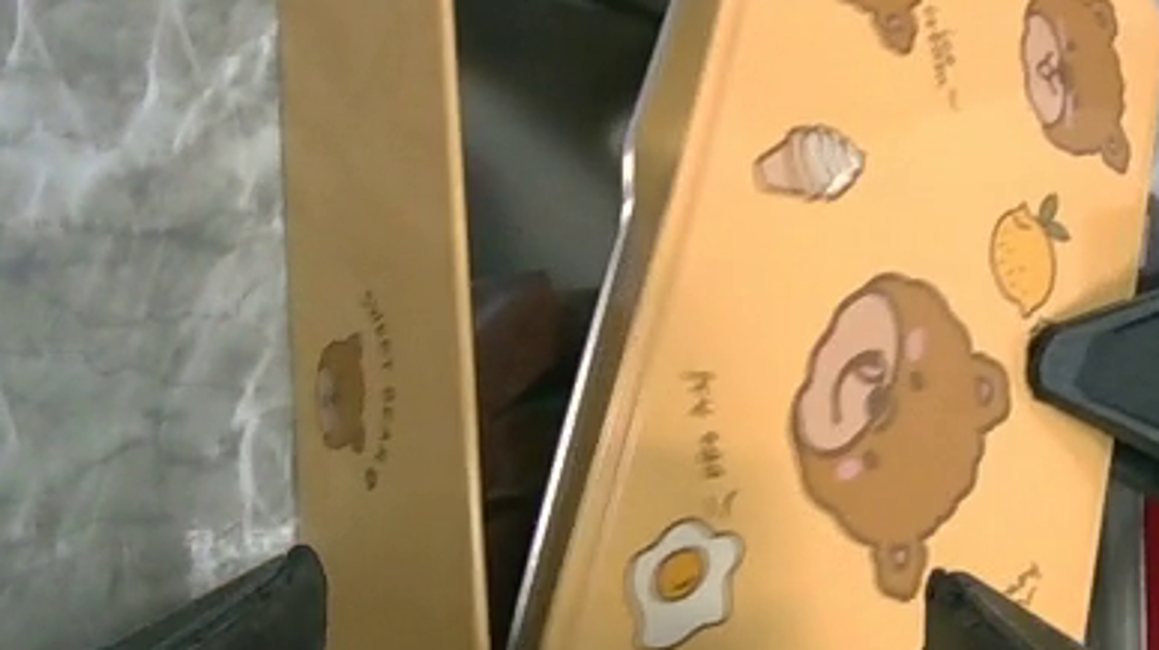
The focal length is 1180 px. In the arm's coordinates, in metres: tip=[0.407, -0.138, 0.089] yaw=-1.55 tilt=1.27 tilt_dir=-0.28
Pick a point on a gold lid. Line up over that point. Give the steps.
Gold lid: pixel (893, 136)
Spot straight below the gripper: (341, 633)
Offset right in the image ≈ 0.065 m
Offset up in the image ≈ 0.093 m
Image right, in the arm's axes = (cos(yaw), sin(yaw)) = (cos(-1.55), sin(-1.55)) = (0.021, -1.000)
Image up, in the arm's axes = (-sin(yaw), cos(yaw)) = (1.000, 0.021)
Move = offset right × image right + offset up × image up = 0.065 × (0.021, -1.000) + 0.093 × (1.000, 0.021) = (0.094, -0.063) m
Goal = tip + move = (0.407, -0.138) + (0.094, -0.063) = (0.501, -0.201) m
Distance to move = √(0.094² + (-0.063)²) = 0.113 m
Lined up before the move (within 0.02 m)? 0.113 ≥ 0.02, so no
